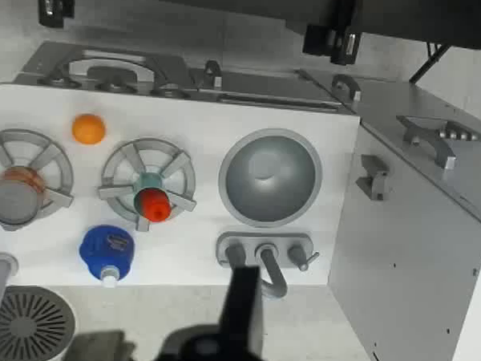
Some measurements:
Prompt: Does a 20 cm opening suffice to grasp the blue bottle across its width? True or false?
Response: True.

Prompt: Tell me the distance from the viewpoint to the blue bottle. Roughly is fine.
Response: About 86 cm.

